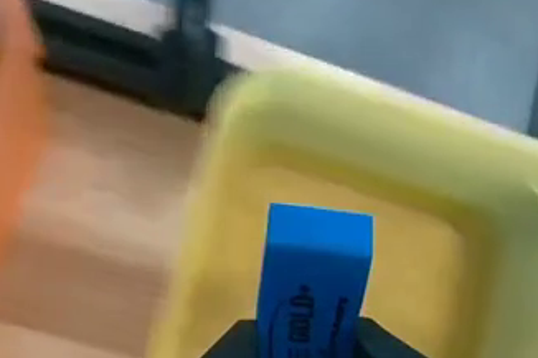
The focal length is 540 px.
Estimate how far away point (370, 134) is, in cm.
18.1
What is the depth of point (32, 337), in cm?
20.3
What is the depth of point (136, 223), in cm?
21.4
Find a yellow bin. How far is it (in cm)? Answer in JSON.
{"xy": [490, 254], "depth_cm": 22.2}
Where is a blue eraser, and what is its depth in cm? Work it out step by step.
Position in the image: (319, 240)
Opposite edges: (259, 321), (354, 333)
Span in the image = sqrt((354 - 259)^2 + (333 - 321)^2) = 96 px
Real span: about 1.7 cm
Depth = focal length * real span / span in the image = 540 * 1.7 / 96 = 9.6 cm
